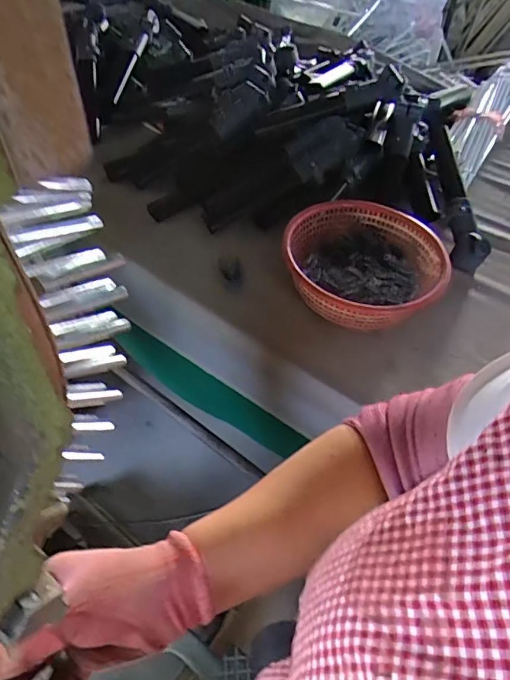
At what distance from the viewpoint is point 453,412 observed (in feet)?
0.99

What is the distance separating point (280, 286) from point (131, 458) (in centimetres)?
84.7

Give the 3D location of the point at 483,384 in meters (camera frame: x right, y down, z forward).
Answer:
(0.145, 0.028, 0.300)

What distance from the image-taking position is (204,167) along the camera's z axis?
3.623 ft

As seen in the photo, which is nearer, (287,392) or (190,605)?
(190,605)

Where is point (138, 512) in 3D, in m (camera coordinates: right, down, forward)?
(-0.356, 0.529, 1.441)

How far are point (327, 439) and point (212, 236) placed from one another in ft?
2.33

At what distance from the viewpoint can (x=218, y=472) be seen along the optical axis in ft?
4.35

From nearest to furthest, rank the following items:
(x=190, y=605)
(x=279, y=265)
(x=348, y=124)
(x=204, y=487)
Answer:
(x=190, y=605)
(x=279, y=265)
(x=348, y=124)
(x=204, y=487)

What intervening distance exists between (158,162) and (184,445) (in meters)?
0.78

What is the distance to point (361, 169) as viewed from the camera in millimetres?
1077

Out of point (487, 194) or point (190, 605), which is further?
point (487, 194)

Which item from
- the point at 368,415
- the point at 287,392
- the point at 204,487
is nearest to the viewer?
the point at 368,415

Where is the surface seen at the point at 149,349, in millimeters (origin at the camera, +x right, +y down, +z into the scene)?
(-247, 22, 1105)

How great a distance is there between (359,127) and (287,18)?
100.6 centimetres

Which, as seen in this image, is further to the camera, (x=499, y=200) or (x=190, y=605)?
(x=499, y=200)

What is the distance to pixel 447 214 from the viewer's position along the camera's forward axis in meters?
1.01

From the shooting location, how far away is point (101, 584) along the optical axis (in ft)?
0.95

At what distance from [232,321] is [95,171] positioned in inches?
19.76

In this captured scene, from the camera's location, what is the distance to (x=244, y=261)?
3.114 ft

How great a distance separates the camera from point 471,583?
0.616ft

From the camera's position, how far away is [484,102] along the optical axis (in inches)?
56.28

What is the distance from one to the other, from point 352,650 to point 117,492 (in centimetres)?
135.4
